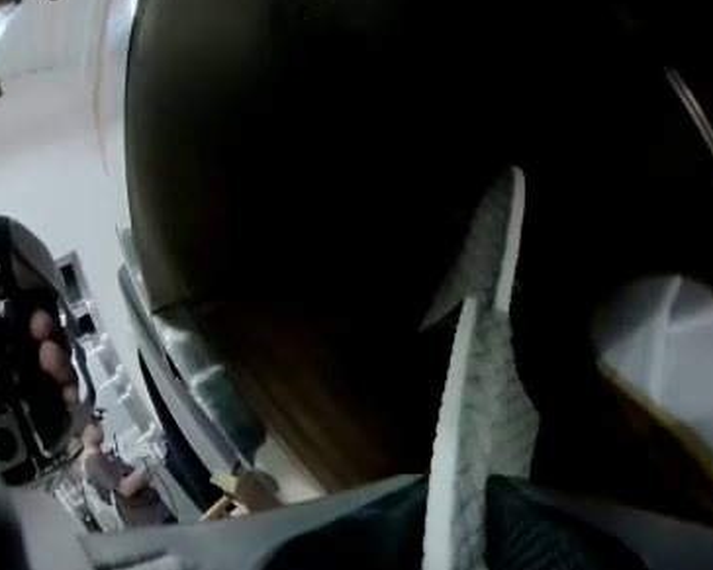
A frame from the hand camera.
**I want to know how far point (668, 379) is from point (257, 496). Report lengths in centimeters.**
About 33.3 centimeters

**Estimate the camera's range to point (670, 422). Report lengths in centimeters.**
About 7.3 centimeters

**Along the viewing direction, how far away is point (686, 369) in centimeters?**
About 8.1 centimeters

